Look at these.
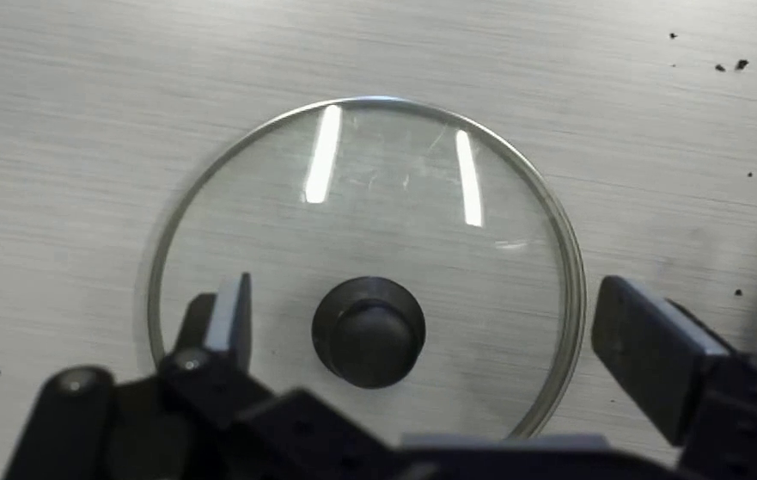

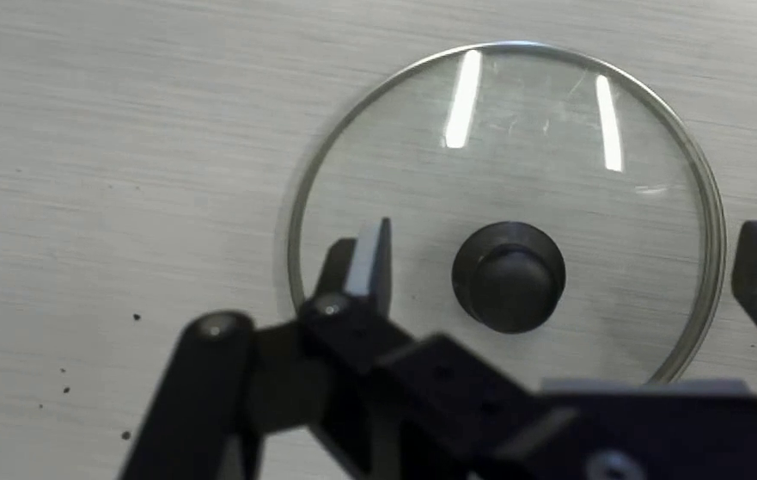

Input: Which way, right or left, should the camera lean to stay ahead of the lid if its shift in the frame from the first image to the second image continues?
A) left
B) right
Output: B
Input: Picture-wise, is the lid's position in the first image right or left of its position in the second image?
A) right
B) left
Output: B
